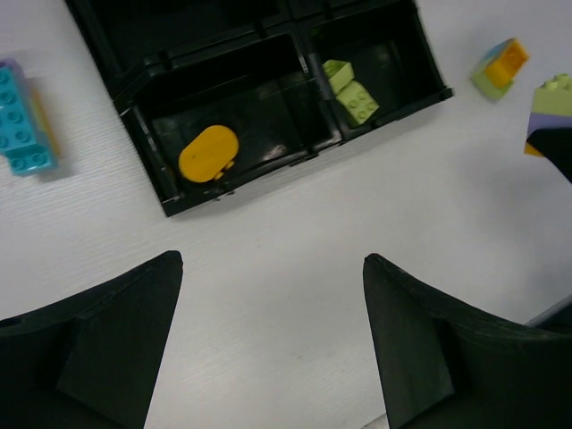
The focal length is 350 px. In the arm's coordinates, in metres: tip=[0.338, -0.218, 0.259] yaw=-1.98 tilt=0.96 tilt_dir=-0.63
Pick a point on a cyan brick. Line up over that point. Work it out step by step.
Cyan brick: at (22, 121)
Where the gripper would land: (210, 244)
Error right in the picture ≈ -0.157 m
Error up in the picture ≈ 0.101 m
Picture right, in the arm's axes = (cos(yaw), sin(yaw)) = (cos(-1.98), sin(-1.98)) = (-0.398, -0.917)
Picture up, in the arm's axes = (-sin(yaw), cos(yaw)) = (0.917, -0.398)
Move = error right × picture right + error up × picture up = -0.157 × (-0.398, -0.917) + 0.101 × (0.917, -0.398) = (0.155, 0.104) m
New position = tip + move = (0.338, -0.218) + (0.155, 0.104) = (0.493, -0.114) m
Distance to move = √(0.155² + 0.104²) = 0.187 m
Lined up already (within 0.02 m)? 0.187 ≥ 0.02, so no
